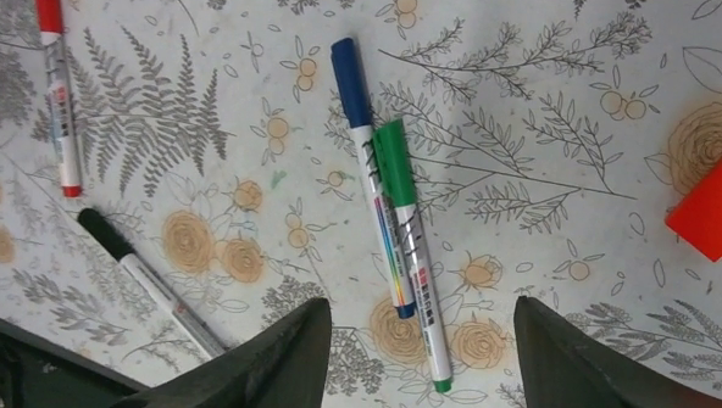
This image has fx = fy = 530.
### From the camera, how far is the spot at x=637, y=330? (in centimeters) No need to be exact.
~23 cm

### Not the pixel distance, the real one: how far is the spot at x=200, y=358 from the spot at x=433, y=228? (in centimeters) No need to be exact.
~19 cm

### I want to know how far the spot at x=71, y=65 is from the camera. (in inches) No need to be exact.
~14 in

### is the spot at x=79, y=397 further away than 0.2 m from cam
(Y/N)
Y

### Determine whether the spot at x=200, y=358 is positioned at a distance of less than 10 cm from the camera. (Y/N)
N

